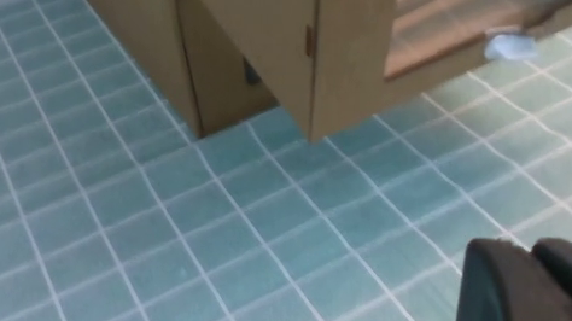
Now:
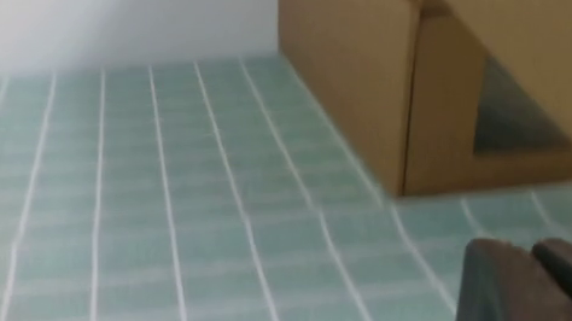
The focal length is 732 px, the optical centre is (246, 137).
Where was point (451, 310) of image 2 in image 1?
[252, 232]
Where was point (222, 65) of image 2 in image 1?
[18, 8]
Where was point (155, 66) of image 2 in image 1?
out of view
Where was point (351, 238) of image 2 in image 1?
[170, 185]
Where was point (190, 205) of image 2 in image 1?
[31, 188]
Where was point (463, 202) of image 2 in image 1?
[249, 125]
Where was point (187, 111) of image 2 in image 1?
[0, 77]
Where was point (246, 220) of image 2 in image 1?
[83, 190]
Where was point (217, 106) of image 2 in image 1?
[27, 64]
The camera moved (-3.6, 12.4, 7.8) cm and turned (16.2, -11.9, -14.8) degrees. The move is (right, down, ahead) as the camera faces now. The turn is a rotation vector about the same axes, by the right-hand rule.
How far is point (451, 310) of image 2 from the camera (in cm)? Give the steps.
Same point in image 1: (252, 232)
Lens distortion: small
Without the rotation = (252, 232) rotated by (-16.2, 11.9, 14.8) degrees = (357, 479)
Shift in y = 479 − 310 = 169 px
Pixels from centre = 479 − 137 = 342 px
Depth = (focal length × move down − pixels from centre × move ahead) / shift = (732 × 12.4 − 342 × 7.8) / 169 = (9076.8 − 2667.6) / 169 = 6409.2 / 169 = 37.9 cm
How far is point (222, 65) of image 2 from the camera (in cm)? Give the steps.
Same point in image 1: (18, 8)
Lens distortion: small
Without the rotation = (18, 8) rotated by (-16.2, 11.9, 14.8) degrees = (190, 184)
Shift in y = 184 − 65 = 119 px
Pixels from centre = 184 − 137 = 47 px
Depth = (focal length × move down − pixels from centre × move ahead) / shift = (732 × 12.4 − 47 × 7.8) / 119 = (9076.8 − 366.6) / 119 = 8710.2 / 119 = 73.2 cm
